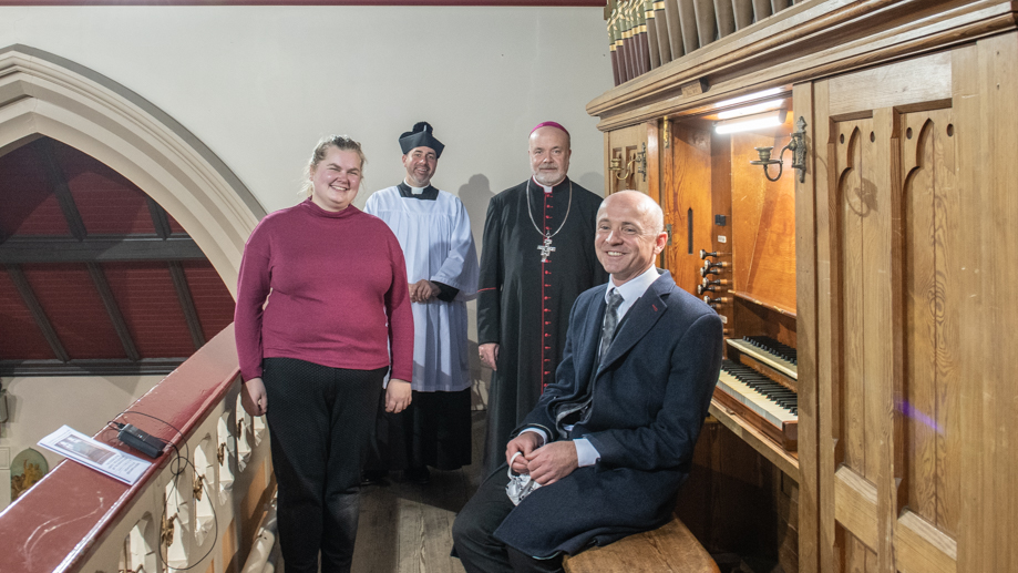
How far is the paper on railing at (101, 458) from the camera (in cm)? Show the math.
Edge pixels: (49, 434), (142, 474)
Real span ≈ 21.3 cm
Span in the image = √((142 - 49)² + (474 - 434)²) = 101 px
Focal length ≈ 750 px
Distance from the camera = focal length × real span / span in the image = 750 × 21.3 / 101 = 158.2 cm
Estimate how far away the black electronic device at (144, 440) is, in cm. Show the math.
Edge pixels: (118, 429), (162, 452)
Real span ≈ 11.2 cm
Span in the image = √((162 - 118)² + (452 - 429)²) = 50 px
Distance from the camera = focal length × real span / span in the image = 750 × 11.2 / 50 = 168.0 cm
